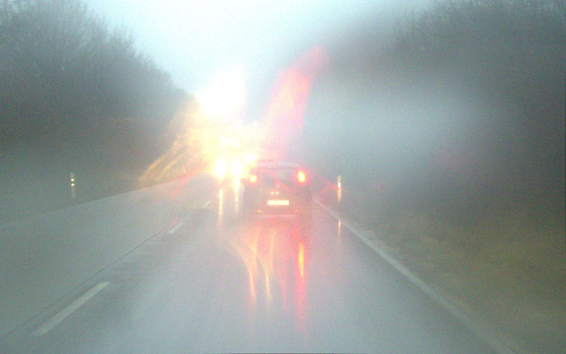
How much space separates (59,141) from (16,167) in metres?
8.44

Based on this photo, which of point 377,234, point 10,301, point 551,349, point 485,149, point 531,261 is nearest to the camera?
point 551,349

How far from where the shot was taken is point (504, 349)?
8379 mm

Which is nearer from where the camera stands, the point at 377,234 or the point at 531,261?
the point at 531,261

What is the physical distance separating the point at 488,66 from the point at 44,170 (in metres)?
19.5

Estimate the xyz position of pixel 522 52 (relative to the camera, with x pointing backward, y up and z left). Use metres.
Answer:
(-35.33, 4.18, -8.46)

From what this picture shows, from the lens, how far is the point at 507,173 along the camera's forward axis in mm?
29610

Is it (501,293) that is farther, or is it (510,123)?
(510,123)

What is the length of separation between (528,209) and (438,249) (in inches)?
438

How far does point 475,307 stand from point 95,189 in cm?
2525

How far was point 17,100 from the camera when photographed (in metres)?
40.1

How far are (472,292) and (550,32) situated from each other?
83.6 ft

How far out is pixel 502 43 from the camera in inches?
1380

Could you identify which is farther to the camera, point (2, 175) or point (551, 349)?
point (2, 175)

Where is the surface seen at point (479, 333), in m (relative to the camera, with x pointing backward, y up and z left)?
(-9.00, -1.42, -1.77)

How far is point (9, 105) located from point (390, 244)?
2364 cm

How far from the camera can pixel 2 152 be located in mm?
36497

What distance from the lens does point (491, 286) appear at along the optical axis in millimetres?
11907

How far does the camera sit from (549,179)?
27516 mm

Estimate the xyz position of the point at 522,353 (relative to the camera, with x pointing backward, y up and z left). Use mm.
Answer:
(-8201, -1449, -1960)

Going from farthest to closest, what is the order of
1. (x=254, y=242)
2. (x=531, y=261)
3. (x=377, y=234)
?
(x=254, y=242) → (x=377, y=234) → (x=531, y=261)

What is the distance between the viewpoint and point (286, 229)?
23.2 meters

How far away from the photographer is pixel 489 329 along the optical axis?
9426mm
